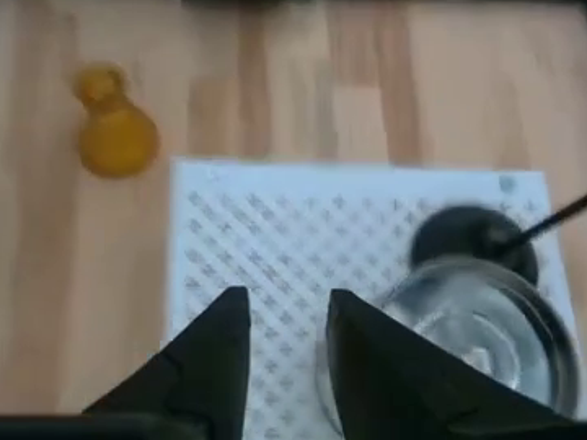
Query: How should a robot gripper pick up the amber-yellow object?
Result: Close the fingers gently around its narrow neck and lift it slowly so that it doesn't slip.
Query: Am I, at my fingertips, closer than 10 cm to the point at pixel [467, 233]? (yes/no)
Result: no
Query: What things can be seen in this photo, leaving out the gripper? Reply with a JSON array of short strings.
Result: ["amber-yellow rounded object with a narrow neck", "white patterned mat or board", "round shiny metal container", "dark round object with a thin rod", "wooden surface"]
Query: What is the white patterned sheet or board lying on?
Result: A wooden surface
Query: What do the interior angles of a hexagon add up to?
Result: 720 degrees
